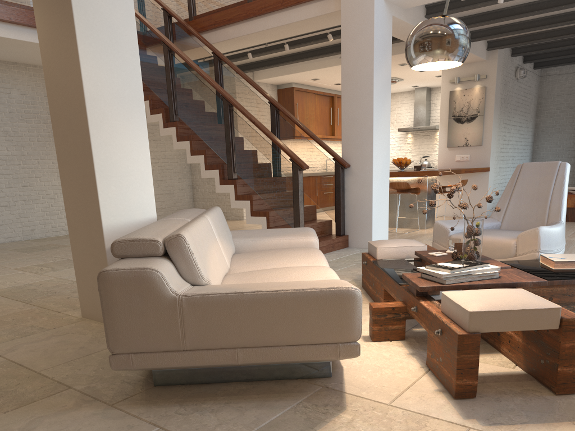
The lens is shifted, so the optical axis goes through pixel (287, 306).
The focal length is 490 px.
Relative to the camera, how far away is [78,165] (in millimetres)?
3235

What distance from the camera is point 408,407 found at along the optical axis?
2.12 m

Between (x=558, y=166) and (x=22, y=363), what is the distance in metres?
4.38

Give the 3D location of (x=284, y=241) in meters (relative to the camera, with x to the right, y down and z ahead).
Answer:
(-0.02, -0.53, 3.95)

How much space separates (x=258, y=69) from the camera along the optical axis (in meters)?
9.44

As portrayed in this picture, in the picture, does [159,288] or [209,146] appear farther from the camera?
[209,146]

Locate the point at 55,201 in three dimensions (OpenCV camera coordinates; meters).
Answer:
(-4.18, -1.89, 8.81)

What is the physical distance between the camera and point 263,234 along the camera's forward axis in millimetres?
4080

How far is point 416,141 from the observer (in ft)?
41.1

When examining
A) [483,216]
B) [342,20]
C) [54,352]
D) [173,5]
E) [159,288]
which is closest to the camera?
[159,288]

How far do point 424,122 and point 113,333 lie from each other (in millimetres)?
11669

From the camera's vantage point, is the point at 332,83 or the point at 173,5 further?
the point at 332,83

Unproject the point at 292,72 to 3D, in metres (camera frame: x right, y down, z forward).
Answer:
(0.09, -4.59, 9.57)

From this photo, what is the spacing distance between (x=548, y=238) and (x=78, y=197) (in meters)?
3.41

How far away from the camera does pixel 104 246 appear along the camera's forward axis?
10.7 feet

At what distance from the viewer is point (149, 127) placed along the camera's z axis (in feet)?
33.3

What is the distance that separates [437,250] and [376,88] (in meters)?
3.01

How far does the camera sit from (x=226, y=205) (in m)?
10.7

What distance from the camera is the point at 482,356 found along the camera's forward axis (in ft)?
8.69

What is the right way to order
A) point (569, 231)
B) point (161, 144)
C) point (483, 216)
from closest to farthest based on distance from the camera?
point (569, 231) < point (483, 216) < point (161, 144)

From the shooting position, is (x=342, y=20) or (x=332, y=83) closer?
(x=342, y=20)

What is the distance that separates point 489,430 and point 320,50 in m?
8.31

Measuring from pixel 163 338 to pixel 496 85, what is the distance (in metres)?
8.86
